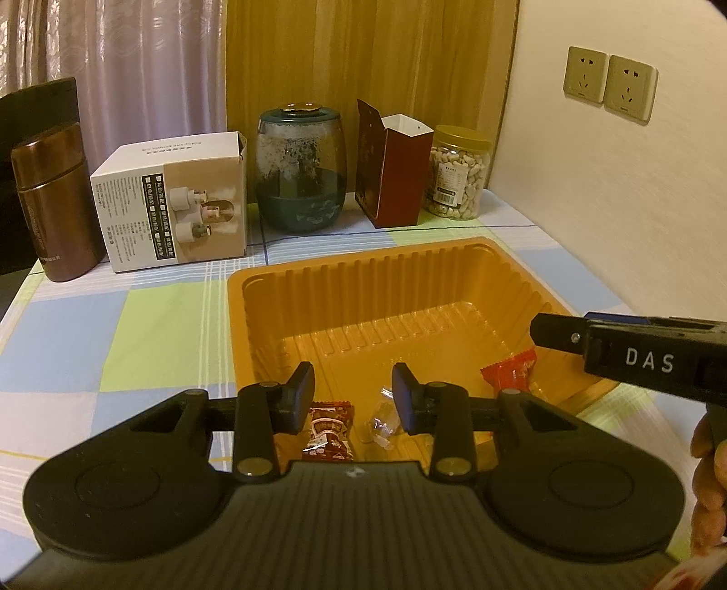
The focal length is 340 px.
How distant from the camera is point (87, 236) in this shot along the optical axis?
34.0cm

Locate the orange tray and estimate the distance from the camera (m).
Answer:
(454,277), 0.346 m

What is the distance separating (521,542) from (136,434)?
0.081m

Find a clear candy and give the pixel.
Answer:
(384,420)

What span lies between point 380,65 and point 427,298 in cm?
37.7

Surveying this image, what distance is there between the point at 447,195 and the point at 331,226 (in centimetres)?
18.9

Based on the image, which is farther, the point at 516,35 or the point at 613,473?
the point at 516,35

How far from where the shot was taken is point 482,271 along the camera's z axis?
1.132 feet

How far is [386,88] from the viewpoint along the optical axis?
0.478m

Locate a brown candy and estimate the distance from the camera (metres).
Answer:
(328, 431), 0.220 metres

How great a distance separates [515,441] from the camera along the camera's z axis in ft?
0.224

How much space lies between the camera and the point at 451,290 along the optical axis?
1.156 feet

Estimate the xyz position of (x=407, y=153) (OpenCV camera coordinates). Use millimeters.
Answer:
(68, -175, 417)

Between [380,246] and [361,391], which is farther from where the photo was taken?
[380,246]

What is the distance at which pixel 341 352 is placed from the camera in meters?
0.301

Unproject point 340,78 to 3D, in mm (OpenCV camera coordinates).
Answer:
(-22, -319, 449)

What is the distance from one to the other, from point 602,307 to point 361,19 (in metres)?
0.541

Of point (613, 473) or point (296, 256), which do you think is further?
point (296, 256)

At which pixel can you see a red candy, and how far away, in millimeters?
(509,370), 252 millimeters

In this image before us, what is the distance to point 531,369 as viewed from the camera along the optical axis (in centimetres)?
25.1

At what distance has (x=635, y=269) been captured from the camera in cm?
36.4
